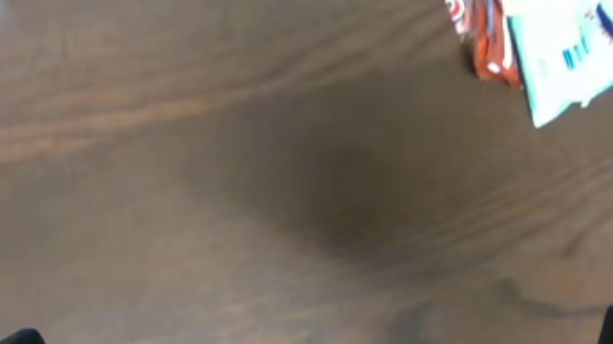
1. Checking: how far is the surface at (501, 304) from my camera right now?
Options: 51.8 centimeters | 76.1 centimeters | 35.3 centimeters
35.3 centimeters
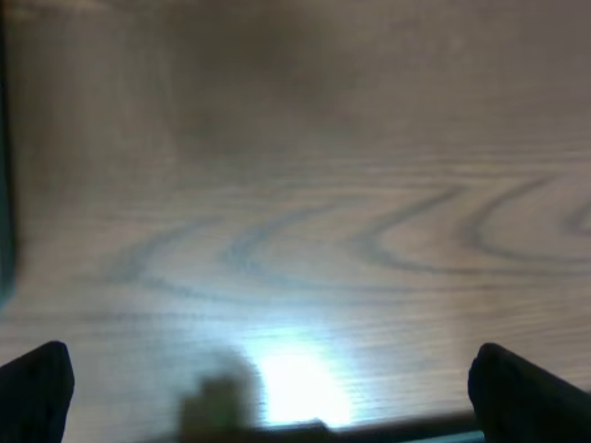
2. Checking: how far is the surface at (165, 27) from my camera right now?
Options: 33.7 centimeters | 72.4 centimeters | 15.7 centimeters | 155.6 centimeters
33.7 centimeters
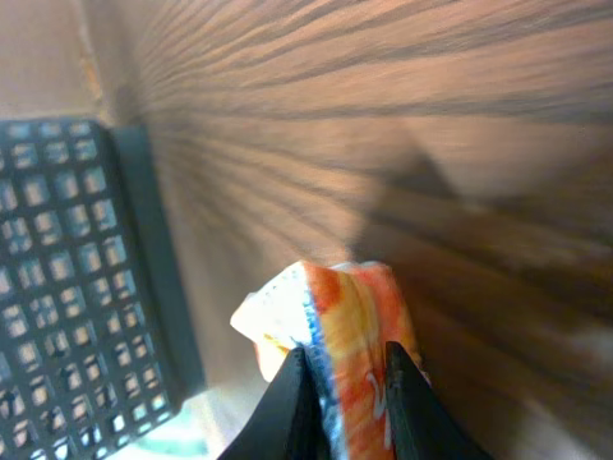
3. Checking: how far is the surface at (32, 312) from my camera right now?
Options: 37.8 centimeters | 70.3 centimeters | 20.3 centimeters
37.8 centimeters
